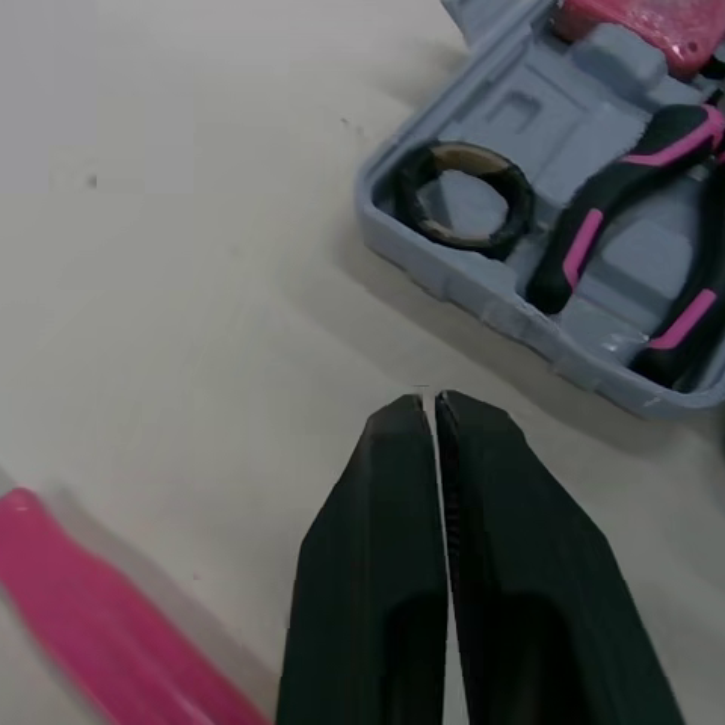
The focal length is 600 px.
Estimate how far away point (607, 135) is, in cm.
19.4
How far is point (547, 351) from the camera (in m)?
0.16
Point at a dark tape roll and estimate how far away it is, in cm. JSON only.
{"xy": [438, 157], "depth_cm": 18.0}
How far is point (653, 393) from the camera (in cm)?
15.2
